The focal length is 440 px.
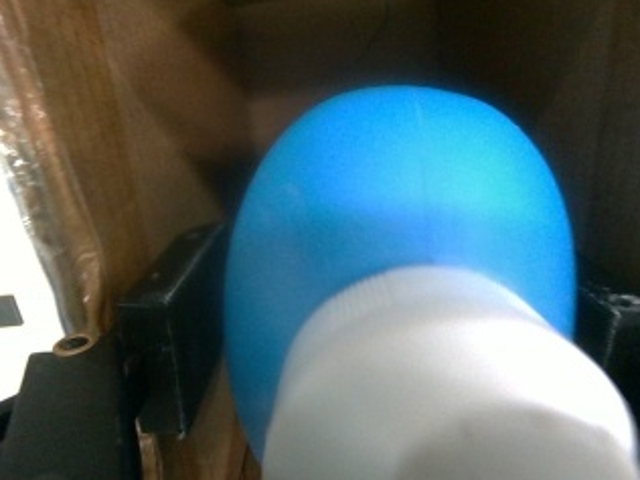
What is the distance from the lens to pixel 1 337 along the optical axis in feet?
0.887

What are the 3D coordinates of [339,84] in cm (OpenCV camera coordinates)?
(0.9, -7.3, 20.6)

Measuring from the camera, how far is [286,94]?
20.8 cm

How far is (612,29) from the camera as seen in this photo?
0.247 feet

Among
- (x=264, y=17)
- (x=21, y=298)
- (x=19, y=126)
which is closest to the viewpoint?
(x=19, y=126)

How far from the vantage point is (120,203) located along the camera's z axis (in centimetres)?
6.9

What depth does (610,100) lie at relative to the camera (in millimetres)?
73

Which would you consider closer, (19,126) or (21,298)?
(19,126)

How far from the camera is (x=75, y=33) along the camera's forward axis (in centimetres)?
6.0

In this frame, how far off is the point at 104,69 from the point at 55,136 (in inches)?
0.70

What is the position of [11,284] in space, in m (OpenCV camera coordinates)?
(-0.182, 0.026, 0.257)

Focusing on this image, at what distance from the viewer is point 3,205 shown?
0.240 m

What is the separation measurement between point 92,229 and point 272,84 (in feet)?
0.534

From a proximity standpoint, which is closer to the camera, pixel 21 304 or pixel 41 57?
pixel 41 57

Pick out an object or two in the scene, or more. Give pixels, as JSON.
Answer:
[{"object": "blue bottle", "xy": [395, 229]}]

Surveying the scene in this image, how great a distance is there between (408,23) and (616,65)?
13.7 centimetres

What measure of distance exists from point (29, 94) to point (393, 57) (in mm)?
178

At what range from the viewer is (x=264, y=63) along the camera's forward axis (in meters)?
0.203
